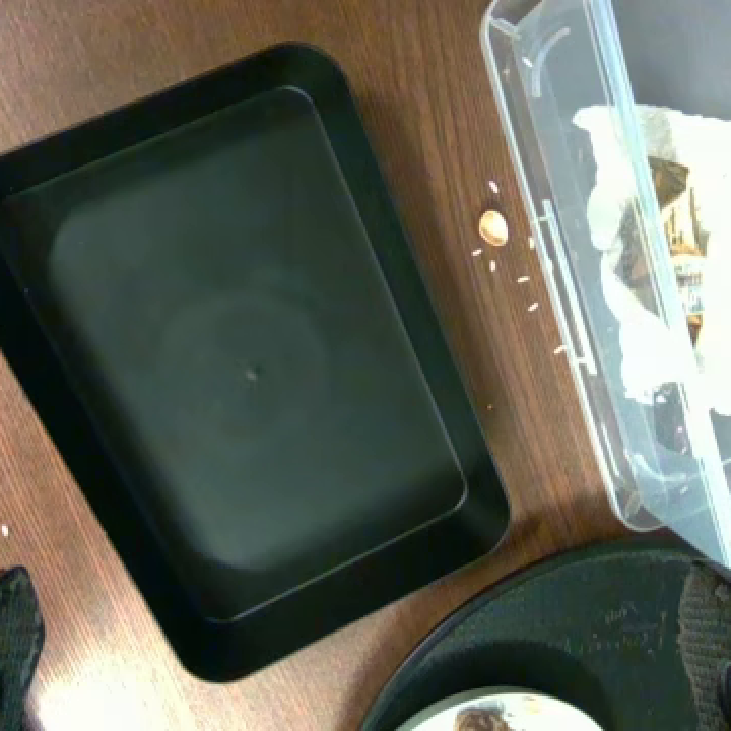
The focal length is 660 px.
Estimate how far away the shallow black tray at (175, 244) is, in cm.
33.1
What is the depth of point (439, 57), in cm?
34.1
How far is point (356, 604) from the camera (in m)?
0.36
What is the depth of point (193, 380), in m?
0.34
